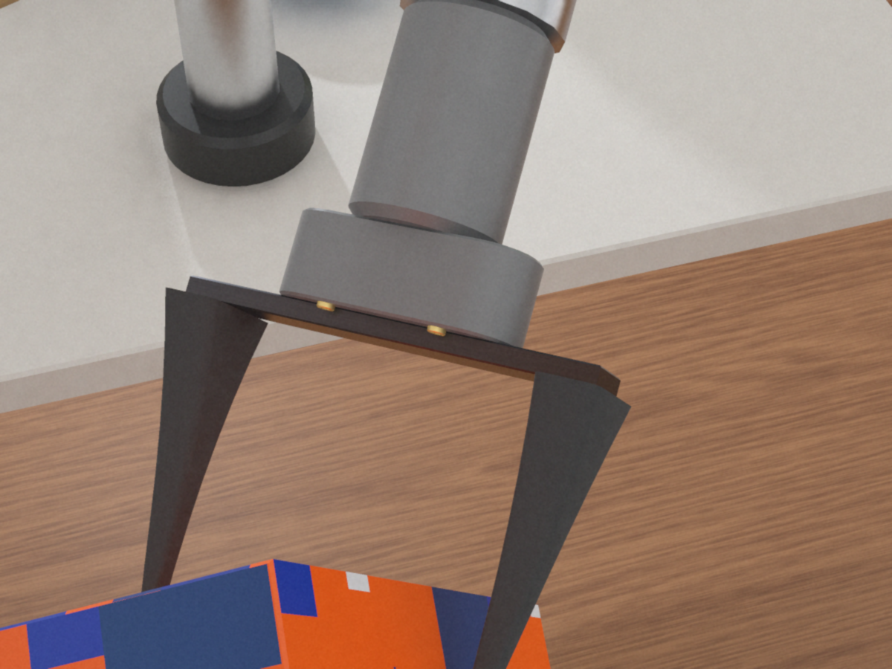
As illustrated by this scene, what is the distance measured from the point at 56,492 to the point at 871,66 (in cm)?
91.8

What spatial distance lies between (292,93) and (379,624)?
1.655ft

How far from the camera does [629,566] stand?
1.47 m

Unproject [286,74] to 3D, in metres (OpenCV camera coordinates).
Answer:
(-0.085, -0.139, 0.851)

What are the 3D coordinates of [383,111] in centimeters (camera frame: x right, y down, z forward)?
(-1.7, -6.1, 43.4)

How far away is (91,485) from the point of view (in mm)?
1527

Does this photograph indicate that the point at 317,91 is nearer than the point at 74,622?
No

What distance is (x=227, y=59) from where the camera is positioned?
79.6 centimetres

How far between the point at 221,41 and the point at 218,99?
39 millimetres

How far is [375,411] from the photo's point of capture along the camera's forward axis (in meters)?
1.59

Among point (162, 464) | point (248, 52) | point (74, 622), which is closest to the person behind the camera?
point (74, 622)

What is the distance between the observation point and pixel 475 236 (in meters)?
0.43

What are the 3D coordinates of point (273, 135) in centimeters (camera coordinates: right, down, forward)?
(-8.9, -10.3, 82.4)

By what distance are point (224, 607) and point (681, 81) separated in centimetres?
62.4

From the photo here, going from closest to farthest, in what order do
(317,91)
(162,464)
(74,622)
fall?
(74,622), (162,464), (317,91)

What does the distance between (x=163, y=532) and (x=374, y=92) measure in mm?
488

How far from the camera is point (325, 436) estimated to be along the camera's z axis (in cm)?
156.6

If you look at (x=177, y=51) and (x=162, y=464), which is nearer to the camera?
(x=162, y=464)

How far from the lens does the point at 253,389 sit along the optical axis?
1604mm

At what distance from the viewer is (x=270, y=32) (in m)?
0.81

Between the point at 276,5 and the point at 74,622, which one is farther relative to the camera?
the point at 276,5

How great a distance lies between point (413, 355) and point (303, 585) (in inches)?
50.59

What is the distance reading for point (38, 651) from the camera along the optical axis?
354 millimetres
